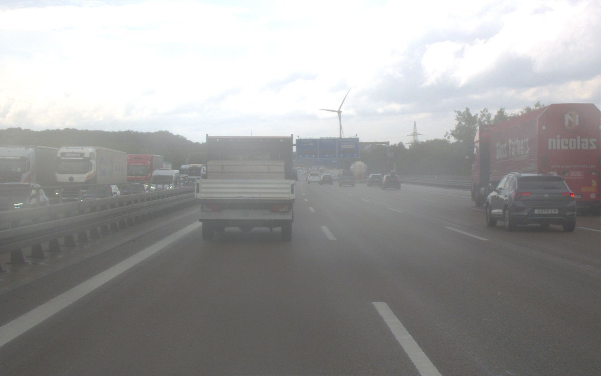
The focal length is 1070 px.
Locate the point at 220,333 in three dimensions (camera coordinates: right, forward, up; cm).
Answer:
(-72, 986, -137)

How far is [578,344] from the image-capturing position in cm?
929

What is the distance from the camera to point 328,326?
10.5 m

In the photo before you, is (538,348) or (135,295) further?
(135,295)

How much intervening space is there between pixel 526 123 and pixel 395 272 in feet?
89.5

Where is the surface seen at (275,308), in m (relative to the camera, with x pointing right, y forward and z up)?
(-0.25, 11.50, -1.32)

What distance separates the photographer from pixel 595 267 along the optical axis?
16.8m

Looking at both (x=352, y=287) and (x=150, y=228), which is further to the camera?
(x=150, y=228)

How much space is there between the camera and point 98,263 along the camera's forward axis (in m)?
17.2

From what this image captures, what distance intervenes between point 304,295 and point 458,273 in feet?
11.8

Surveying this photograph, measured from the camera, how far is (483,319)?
10849 mm

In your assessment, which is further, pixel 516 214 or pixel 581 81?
pixel 581 81

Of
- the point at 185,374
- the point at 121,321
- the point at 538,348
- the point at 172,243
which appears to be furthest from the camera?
the point at 172,243

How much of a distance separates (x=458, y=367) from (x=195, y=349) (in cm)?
221

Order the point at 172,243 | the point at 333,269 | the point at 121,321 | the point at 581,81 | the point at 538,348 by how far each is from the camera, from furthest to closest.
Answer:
the point at 581,81 > the point at 172,243 > the point at 333,269 > the point at 121,321 > the point at 538,348

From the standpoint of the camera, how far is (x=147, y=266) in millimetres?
16548

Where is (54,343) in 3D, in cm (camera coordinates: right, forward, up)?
(-211, 927, -137)

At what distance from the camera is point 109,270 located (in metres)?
15.8

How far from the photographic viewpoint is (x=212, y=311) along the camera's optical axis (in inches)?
441

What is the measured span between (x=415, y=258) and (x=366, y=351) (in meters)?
9.51

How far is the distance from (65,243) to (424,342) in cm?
1106

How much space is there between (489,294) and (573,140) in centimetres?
2531

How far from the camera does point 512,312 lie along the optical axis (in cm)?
1127
